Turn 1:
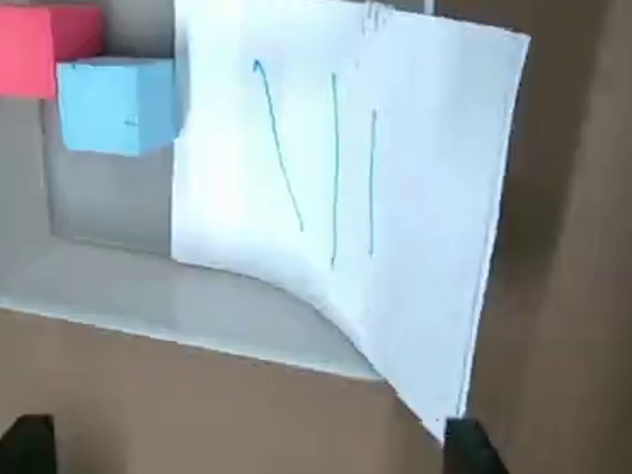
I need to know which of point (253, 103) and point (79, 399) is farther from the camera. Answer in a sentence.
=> That's point (79, 399).
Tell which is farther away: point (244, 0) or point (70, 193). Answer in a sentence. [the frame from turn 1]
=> Point (70, 193) is further away.
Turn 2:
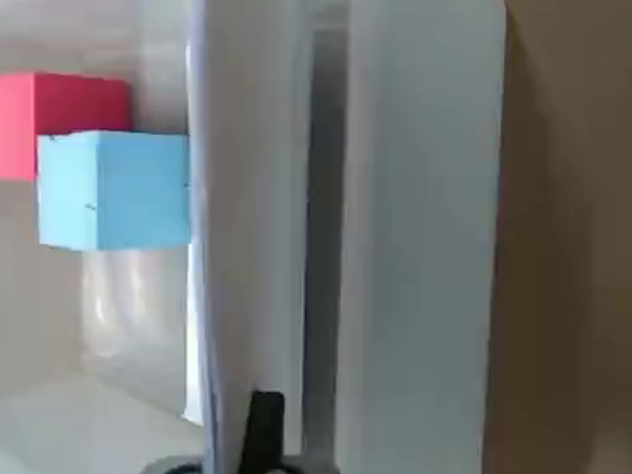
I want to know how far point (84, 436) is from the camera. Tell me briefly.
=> Roughly 36.6 centimeters from the viewpoint.
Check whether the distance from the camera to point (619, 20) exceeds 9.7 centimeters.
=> Yes.
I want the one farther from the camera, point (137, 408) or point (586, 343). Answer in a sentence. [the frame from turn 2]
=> That's point (137, 408).
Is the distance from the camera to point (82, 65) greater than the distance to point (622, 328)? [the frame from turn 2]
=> Yes.
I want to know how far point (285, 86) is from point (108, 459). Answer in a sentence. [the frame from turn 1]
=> The distance is about 40.5 centimeters.
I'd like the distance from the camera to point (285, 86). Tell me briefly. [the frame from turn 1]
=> About 45.9 centimeters from the camera.
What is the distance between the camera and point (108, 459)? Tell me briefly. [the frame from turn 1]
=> Maybe 63.3 centimeters.
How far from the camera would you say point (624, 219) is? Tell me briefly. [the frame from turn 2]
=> Roughly 22.1 centimeters from the viewpoint.
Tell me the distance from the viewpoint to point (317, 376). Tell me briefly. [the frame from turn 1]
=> Maybe 53.7 centimeters.
